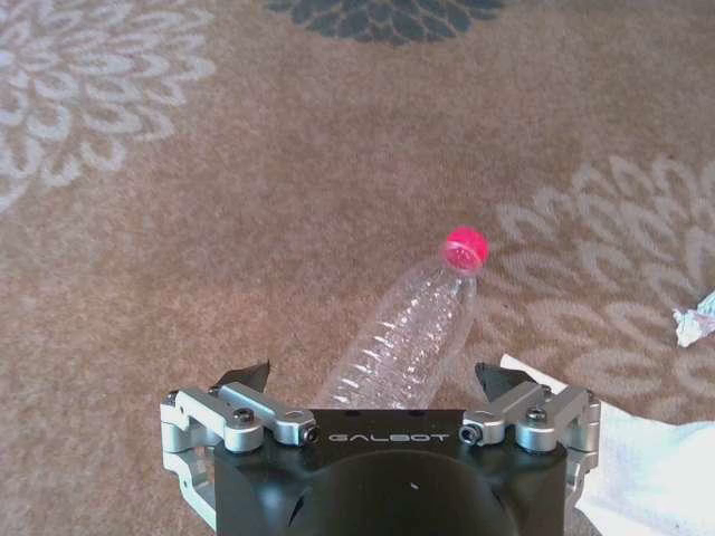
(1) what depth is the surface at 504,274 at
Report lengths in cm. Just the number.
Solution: 36.1
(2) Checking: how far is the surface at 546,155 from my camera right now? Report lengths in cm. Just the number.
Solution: 42.9
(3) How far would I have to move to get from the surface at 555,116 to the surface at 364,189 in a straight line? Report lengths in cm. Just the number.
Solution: 22.9
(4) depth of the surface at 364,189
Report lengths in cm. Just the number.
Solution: 39.9
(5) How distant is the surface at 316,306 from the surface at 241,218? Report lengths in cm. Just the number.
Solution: 10.7
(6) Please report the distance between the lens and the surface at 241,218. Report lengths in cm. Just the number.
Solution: 37.9
